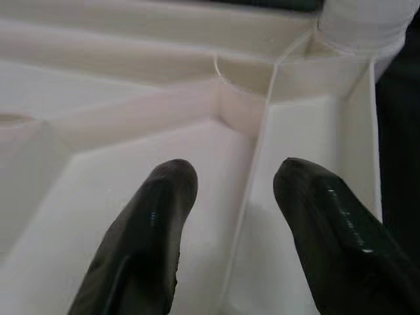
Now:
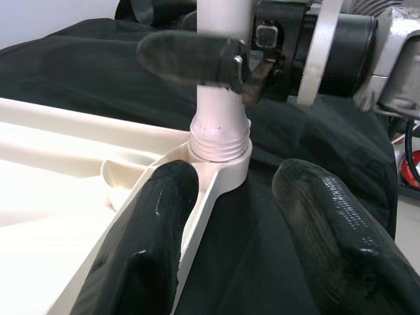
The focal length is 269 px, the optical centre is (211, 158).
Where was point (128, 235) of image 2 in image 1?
on the gripper
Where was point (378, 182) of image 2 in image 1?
out of view
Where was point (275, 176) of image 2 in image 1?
on the gripper
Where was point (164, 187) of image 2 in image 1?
on the gripper
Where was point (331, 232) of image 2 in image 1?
on the gripper
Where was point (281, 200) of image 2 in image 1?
on the gripper
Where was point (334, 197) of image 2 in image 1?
on the gripper
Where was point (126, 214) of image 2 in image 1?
on the gripper
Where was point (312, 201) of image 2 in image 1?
on the gripper
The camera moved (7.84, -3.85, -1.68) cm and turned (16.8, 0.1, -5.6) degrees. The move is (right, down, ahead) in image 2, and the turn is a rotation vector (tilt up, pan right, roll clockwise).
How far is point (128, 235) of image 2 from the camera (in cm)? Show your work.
Match in image 1: it moves with the camera, so can't triangulate
Depth ≈ 6.0 cm
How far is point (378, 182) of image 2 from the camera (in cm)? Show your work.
Match in image 1: out of view, so can't triangulate
Depth ≈ 26.7 cm
